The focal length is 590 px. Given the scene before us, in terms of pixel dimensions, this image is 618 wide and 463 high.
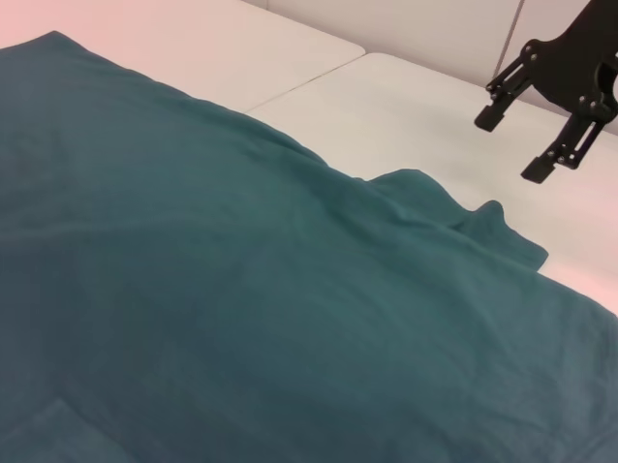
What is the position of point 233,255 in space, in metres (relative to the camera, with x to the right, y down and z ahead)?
(-0.057, 0.018, 0.448)

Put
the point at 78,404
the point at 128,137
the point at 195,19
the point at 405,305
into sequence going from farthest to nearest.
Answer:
the point at 195,19
the point at 128,137
the point at 405,305
the point at 78,404

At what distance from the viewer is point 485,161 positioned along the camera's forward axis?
0.647m

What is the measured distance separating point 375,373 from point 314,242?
0.134m

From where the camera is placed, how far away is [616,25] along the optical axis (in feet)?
1.362

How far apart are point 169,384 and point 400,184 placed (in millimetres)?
300

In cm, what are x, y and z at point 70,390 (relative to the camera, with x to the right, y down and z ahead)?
(-13.4, 8.9, 33.2)

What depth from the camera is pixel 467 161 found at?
64.0 cm

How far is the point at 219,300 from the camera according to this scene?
406 mm

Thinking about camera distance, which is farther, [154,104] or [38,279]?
[154,104]

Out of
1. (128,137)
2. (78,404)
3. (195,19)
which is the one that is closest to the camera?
(78,404)

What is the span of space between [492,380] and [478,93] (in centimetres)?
51.9

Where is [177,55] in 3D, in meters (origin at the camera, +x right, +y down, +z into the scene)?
(-0.167, -0.224, 0.754)

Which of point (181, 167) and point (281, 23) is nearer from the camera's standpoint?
point (181, 167)

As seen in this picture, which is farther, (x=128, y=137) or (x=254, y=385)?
(x=128, y=137)

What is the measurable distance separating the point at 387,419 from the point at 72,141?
1.253 ft

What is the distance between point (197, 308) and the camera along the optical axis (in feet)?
1.301

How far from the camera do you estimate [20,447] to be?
0.300 meters

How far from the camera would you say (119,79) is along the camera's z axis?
66.4 cm

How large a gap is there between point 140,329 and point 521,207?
381 mm

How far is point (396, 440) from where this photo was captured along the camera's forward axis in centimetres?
33.7

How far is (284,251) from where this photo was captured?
46.0 centimetres

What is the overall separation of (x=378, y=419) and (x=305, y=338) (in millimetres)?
72
